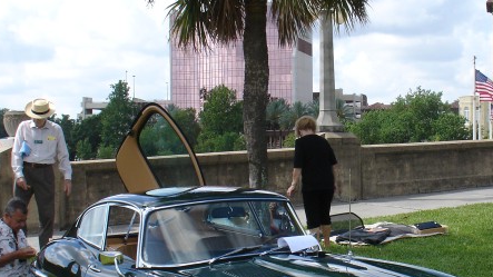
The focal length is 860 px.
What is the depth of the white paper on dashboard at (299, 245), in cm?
567.6
